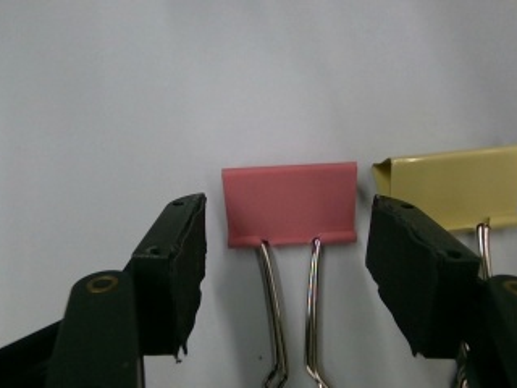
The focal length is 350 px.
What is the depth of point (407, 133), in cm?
13.1
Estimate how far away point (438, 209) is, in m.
0.098
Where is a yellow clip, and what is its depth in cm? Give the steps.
Position in the image: (461, 185)
Edge pixels: (449, 152), (457, 231)
Span in the image = sqrt((457 - 449)^2 + (231 - 152)^2) = 79 px
True span ≈ 2.3 cm
Distance = focal length * true span / span in the image = 350 * 2.3 / 79 = 10.2 cm
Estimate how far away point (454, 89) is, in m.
0.136
